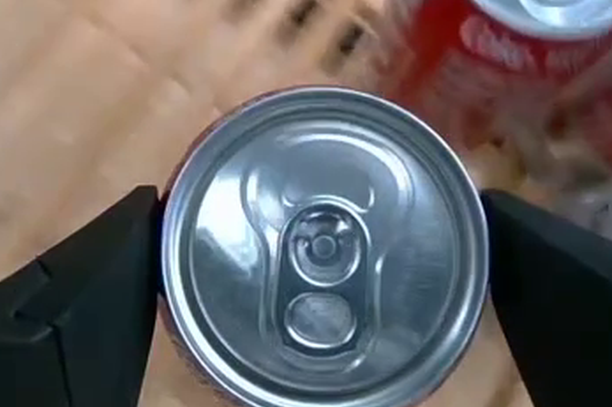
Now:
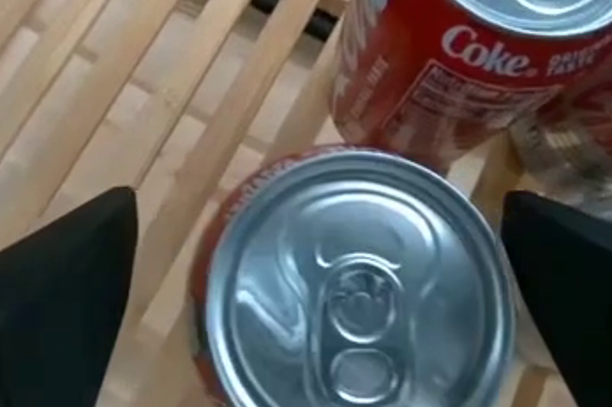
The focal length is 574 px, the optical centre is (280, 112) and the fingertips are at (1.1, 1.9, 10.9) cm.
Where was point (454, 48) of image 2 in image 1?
[470, 39]
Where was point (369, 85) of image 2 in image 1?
[397, 75]
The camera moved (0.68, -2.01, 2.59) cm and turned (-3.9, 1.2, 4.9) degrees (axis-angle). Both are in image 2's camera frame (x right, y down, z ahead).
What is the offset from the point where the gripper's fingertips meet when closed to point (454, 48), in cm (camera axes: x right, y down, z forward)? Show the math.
Match in image 1: (470, 39)
Lens distortion: small
Without the rotation = (470, 39) rotated by (3.9, -1.2, -4.9) degrees = (450, -16)
Shift in y = -16 - 48 = -64 px
Pixels from centre = -16 - 112 = -128 px
Depth = (focal length · move down - pixels from centre · move ahead) / shift = (574 · (-2.01) - (-128) · 2.59) / (-64) = (-1153.74 - (-331.52)) / (-64) = -822.22 / (-64) = 12.8 cm
Right of the camera = (x - centre x) · depth / focal length = (454 - 280) · 12.8 / 574 = 3.9 cm
Down from the camera = (y - centre y) · depth / focal length = (48 - 112) · 12.8 / 574 = -1.4 cm
Offset = (right, down, depth) - fingertips = (3.9, -1.4, 12.8) - (1.1, 1.9, 10.9) = (2.8, -3.3, 1.9) cm
If I closed now, would that point be between the fingertips? no
